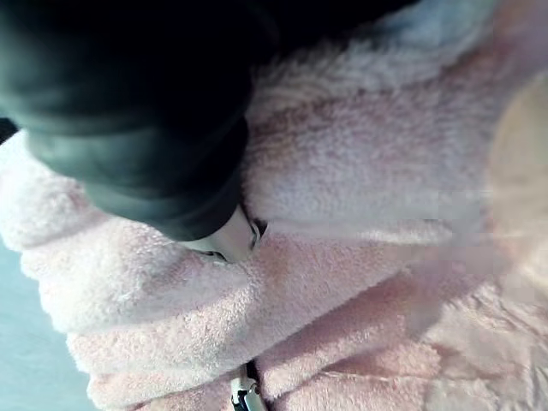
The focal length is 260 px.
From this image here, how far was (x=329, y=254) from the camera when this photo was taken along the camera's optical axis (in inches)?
4.14

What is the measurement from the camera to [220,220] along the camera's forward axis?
0.085 m

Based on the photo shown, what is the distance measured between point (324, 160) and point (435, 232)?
0.084 m

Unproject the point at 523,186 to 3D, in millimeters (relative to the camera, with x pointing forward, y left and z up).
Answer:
(149, -153, 17)

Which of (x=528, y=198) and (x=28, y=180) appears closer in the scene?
(x=28, y=180)

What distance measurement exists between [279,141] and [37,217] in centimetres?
9.5

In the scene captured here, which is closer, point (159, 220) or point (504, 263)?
point (159, 220)

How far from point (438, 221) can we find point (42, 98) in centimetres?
16.1

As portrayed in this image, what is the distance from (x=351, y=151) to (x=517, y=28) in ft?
0.248

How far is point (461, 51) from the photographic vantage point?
0.099 m

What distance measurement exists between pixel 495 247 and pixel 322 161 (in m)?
0.168

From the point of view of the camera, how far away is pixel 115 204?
0.228 feet

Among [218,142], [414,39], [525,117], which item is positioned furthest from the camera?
[525,117]

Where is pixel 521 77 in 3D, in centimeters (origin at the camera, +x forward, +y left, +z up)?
(10.6, -10.9, 5.8)

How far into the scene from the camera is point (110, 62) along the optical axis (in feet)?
0.128

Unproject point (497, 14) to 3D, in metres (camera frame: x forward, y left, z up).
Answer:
(0.086, -0.081, 0.070)

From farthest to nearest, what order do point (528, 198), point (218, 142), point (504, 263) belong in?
point (504, 263) > point (528, 198) > point (218, 142)

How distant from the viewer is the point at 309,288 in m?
0.106

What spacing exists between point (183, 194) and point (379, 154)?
0.254 feet

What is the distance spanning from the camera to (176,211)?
0.073 metres

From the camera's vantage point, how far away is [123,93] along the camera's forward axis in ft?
0.138

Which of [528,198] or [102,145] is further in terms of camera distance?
[528,198]

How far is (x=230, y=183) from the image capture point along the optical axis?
0.252 feet
